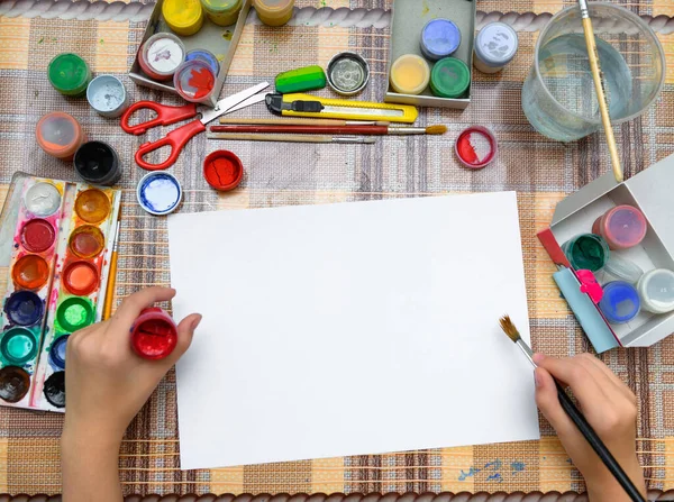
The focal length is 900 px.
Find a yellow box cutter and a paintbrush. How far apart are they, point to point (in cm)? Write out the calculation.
Yellow box cutter: pixel (338, 108), depth ≈ 76.3 cm
Paintbrush: pixel (336, 129), depth ≈ 76.3 cm
Gap in the image plane ≈ 1.8 cm
Depth gap = 76.3 - 76.3 = 0.0 cm
Total distance = sqrt(gap in the image plane^2 + depth gap^2) = sqrt(1.8^2 + 0.0^2) = 1.8 cm
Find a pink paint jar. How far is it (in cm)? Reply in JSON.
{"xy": [621, 227], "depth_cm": 73.4}
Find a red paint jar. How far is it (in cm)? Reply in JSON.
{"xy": [154, 334], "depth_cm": 71.1}
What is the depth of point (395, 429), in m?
0.744
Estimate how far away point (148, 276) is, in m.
0.755
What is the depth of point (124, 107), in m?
0.758
